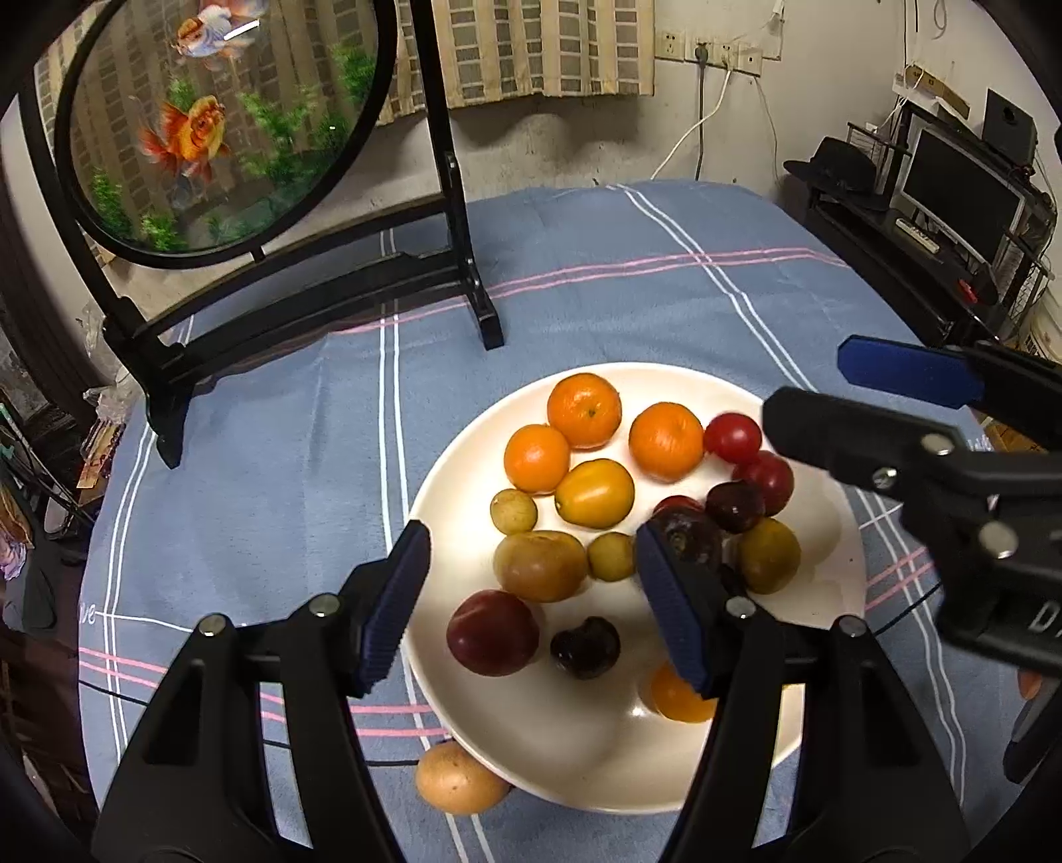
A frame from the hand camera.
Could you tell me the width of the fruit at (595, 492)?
42 millimetres
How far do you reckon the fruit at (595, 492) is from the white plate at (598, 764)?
139 millimetres
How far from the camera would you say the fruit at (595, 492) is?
198 millimetres
